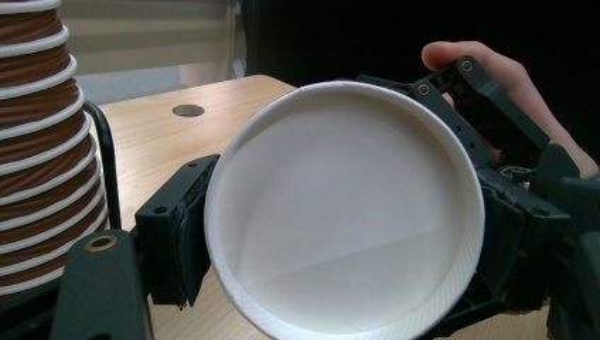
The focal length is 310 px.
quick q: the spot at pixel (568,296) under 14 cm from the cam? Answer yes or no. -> yes
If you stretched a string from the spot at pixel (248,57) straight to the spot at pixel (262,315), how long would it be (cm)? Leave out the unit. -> 172.7
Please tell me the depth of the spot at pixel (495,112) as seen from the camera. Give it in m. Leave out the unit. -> 0.138
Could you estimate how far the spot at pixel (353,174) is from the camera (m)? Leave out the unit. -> 0.082
